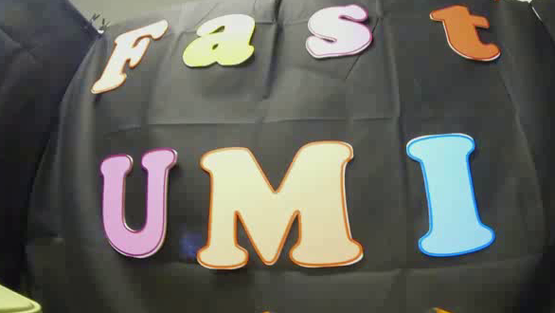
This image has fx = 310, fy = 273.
1. How far back from the lens is pixel (205, 7)? Use centimeters. Return JSON.
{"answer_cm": 92.1}
2. What's the spatial distance between pixel (239, 307) and pixel (303, 310)? Use centimeters. Return JSON.
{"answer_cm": 13.1}
3. Pixel (205, 7) and pixel (221, 296): distance? Use centimeters. Return JSON.
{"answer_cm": 95.6}
4. Find the distance between pixel (451, 120) and the camera. Use centimeters. Return JSON.
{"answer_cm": 57.8}
5. Find the distance between pixel (441, 188) and pixel (377, 163). Use centimeters. Return JSON.
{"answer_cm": 13.6}
6. What's the depth of pixel (239, 307) in this frame? Use centimeters. Return JSON.
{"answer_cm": 54.2}
